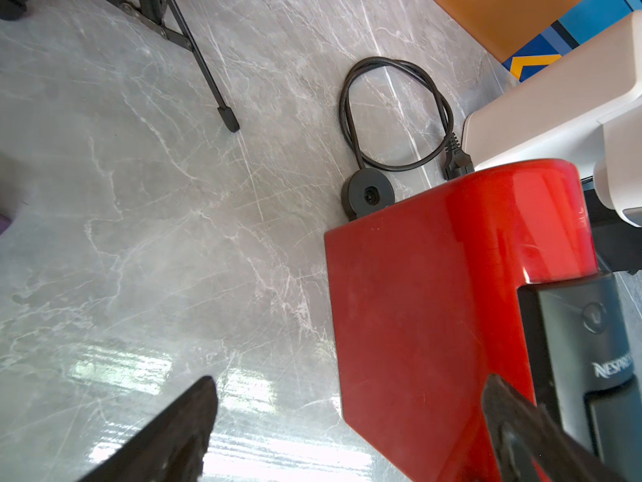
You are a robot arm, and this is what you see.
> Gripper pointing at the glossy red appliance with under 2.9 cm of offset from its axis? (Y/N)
N.
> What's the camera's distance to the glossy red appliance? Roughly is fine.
16 cm.
